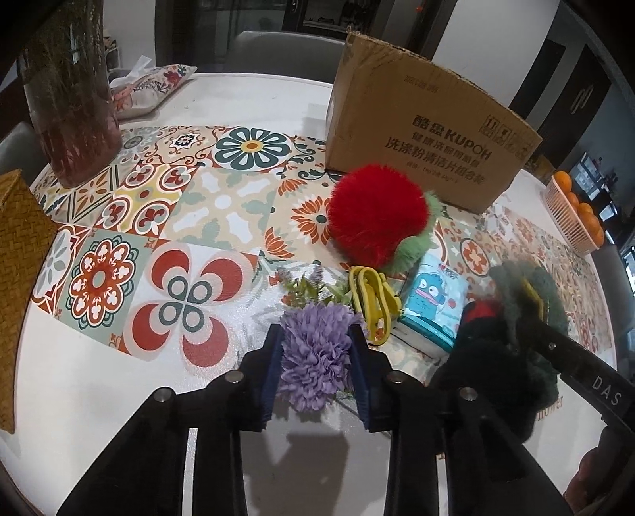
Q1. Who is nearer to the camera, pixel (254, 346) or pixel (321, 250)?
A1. Pixel (254, 346)

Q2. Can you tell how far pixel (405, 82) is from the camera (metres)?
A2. 0.149 meters

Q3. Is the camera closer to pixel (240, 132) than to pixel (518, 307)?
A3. No

